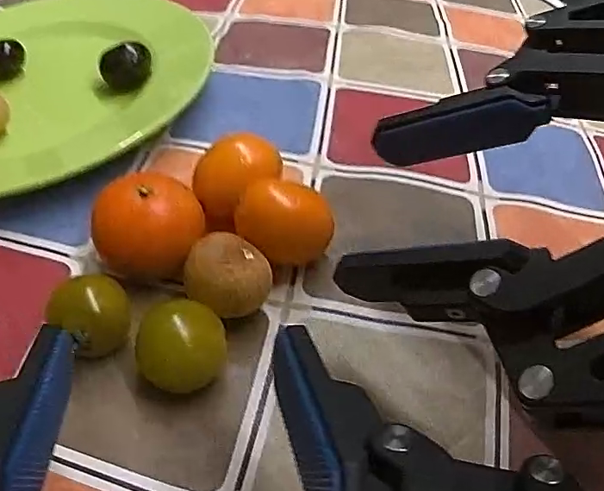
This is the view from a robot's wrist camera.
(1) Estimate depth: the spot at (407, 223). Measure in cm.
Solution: 21.7 centimeters
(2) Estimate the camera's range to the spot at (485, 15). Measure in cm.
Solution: 37.5 centimeters
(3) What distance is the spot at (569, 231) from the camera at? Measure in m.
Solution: 0.220 meters
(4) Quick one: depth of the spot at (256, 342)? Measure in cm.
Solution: 17.6 centimeters
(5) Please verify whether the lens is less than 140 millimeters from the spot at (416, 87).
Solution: no
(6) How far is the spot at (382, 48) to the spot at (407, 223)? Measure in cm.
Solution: 15.4 centimeters
